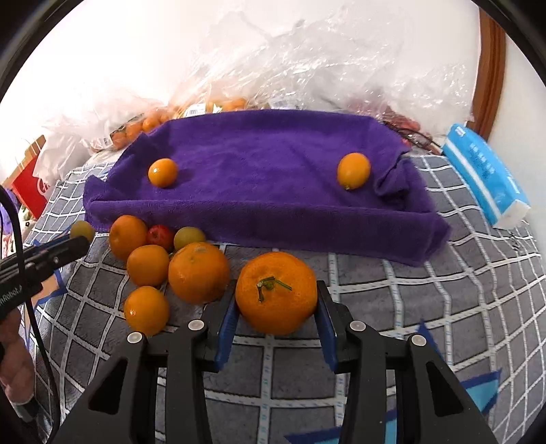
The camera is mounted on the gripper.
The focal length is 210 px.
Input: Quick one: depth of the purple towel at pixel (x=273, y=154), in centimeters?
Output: 24.1 centimeters.
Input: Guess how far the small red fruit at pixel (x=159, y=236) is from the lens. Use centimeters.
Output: 14.8 centimeters.
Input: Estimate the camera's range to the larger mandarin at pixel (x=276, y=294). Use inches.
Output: 3.6 inches.
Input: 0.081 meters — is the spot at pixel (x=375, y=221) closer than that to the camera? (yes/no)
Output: No.
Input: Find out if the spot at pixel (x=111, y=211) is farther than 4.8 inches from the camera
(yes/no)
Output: Yes.
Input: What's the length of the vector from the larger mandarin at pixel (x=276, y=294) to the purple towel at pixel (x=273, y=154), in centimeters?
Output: 19.3 centimeters.
